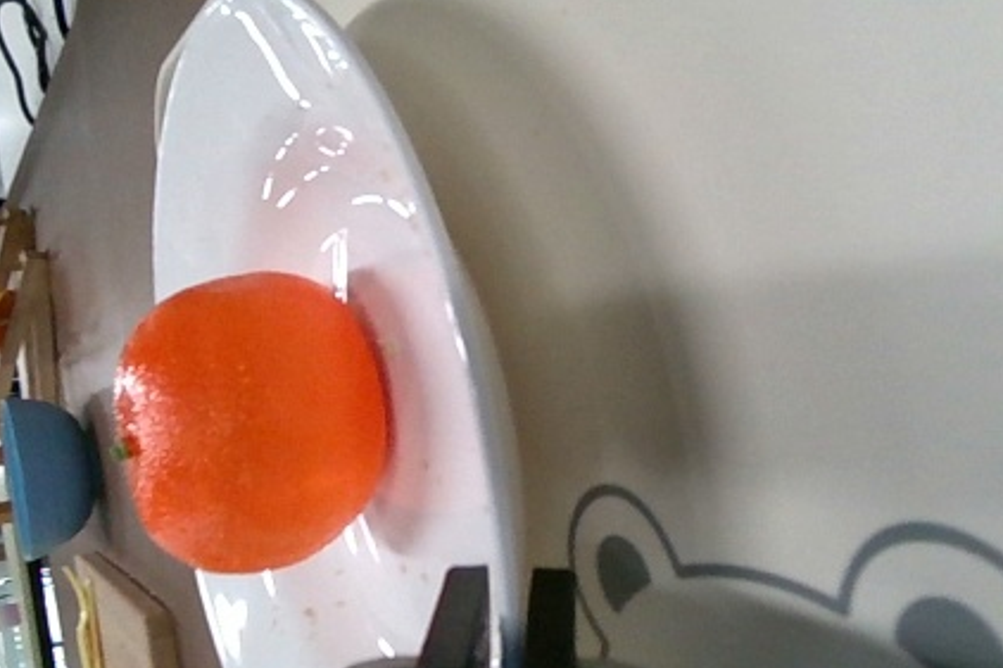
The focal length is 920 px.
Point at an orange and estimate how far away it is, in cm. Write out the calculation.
Pixel: (250, 395)
Edges: (227, 280), (280, 567)
Size in the image = sqrt((280 - 227)^2 + (567 - 280)^2) = 292 px
Actual size: about 6.6 cm
Distance from the camera = focal length * actual size / size in the image = 920 * 6.6 / 292 = 20.8 cm
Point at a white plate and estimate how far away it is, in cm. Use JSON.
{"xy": [288, 169], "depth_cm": 23.3}
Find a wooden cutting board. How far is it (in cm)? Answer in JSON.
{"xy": [141, 650], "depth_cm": 58.1}
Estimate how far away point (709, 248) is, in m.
0.145
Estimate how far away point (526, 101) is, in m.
0.180
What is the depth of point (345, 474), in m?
0.208
